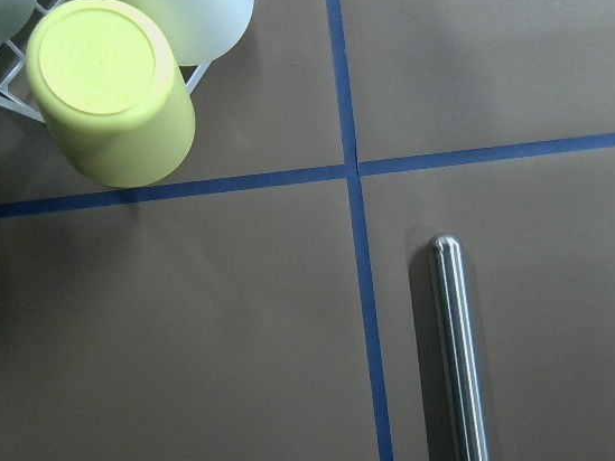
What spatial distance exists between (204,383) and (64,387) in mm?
98

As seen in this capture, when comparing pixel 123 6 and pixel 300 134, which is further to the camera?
pixel 300 134

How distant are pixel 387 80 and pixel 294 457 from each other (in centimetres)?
27.5

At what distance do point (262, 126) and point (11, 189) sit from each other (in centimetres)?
18.0

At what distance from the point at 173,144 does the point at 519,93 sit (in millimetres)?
249

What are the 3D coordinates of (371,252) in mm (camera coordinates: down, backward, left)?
(16, -369, -45)

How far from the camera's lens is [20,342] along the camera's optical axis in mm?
366

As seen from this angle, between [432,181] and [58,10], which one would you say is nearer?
[58,10]

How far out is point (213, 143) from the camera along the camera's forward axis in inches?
14.50

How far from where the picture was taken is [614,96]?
370 mm

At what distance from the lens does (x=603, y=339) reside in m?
0.369

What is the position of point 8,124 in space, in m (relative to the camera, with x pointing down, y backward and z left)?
(-0.074, -0.367, 0.208)

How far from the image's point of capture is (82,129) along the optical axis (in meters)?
0.213

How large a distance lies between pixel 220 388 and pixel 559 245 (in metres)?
0.262

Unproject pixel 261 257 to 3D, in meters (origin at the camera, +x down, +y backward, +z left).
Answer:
(0.019, -0.368, 0.032)

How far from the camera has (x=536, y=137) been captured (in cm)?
37.0

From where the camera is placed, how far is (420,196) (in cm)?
36.9

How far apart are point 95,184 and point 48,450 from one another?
0.625ft

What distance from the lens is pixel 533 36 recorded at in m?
0.370

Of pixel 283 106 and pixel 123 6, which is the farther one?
pixel 283 106

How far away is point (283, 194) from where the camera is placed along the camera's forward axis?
0.368 m
